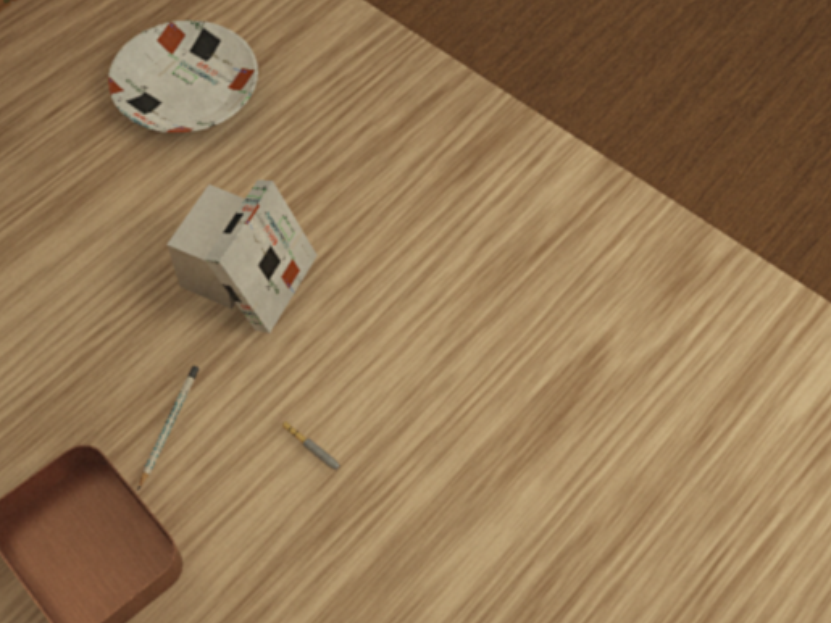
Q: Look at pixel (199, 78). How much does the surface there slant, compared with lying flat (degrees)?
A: 0 deg
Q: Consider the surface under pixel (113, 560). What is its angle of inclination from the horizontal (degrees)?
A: 0 deg
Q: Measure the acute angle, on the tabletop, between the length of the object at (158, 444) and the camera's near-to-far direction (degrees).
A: 14 deg
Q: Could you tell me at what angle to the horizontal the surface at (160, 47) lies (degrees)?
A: 30 deg
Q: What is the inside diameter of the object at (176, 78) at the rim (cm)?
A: 16.8 cm
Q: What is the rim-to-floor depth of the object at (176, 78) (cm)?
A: 1.8 cm
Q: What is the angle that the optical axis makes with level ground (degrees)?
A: 59 deg
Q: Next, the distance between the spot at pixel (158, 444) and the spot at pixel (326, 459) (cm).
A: 16.4 cm
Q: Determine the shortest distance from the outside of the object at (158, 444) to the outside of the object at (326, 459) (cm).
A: 10.2 cm
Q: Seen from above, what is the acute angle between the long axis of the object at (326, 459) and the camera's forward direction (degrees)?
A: 54 deg
